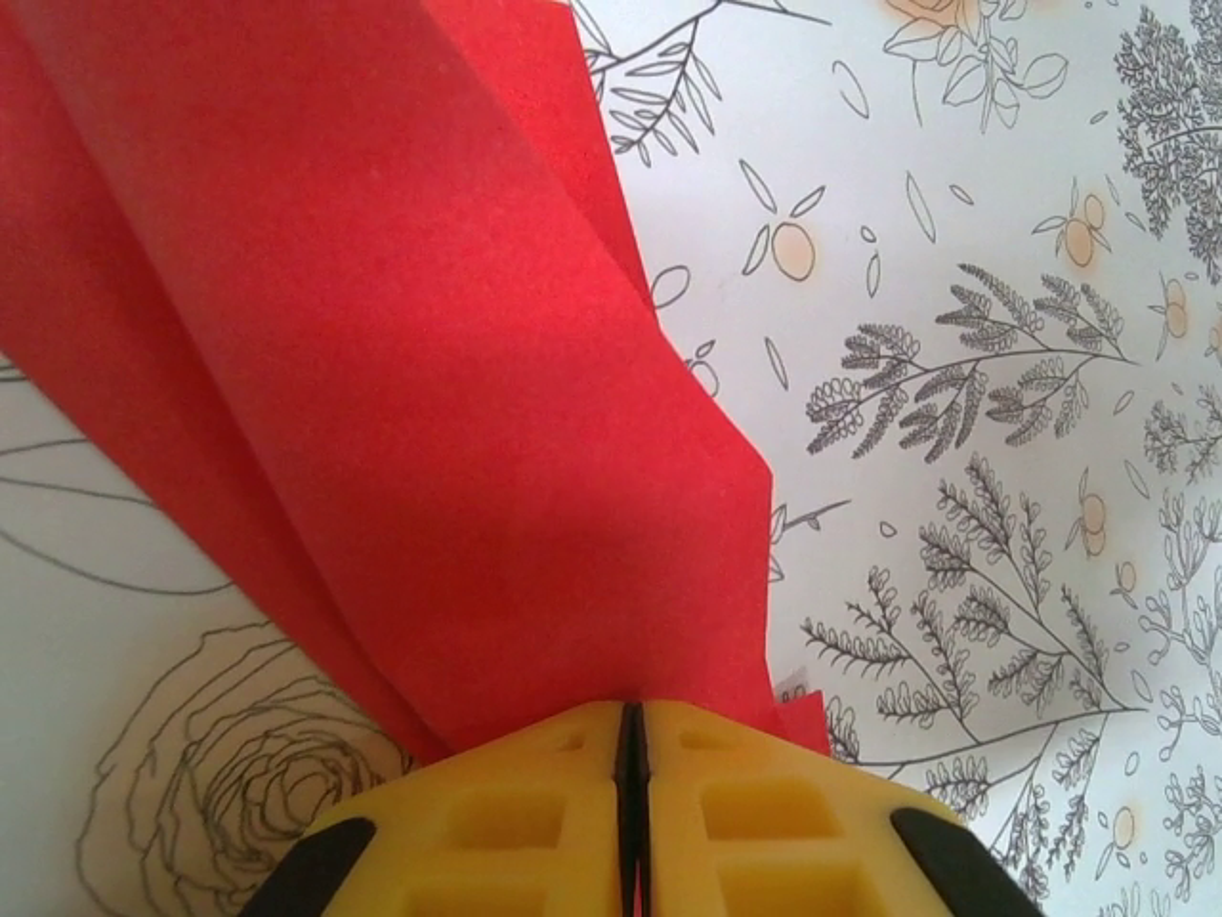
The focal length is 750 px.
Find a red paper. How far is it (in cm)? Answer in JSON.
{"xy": [524, 505], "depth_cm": 8.3}
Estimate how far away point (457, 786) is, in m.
0.07
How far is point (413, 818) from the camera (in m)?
0.06
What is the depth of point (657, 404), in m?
0.10
